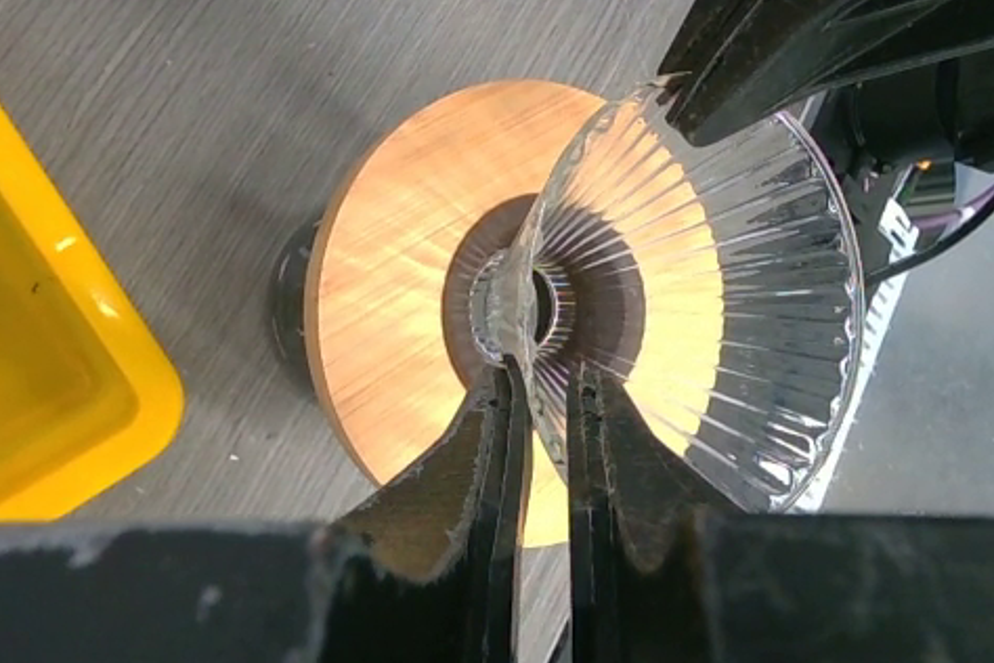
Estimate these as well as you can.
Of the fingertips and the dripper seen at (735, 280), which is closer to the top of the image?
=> The dripper seen at (735, 280)
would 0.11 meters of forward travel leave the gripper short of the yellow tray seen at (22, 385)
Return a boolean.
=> False
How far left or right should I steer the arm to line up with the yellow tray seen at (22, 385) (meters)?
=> Left 0.175 meters
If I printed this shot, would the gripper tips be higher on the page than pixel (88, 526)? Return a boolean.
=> True
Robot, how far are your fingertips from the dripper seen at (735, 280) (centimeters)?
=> 7.8 centimeters
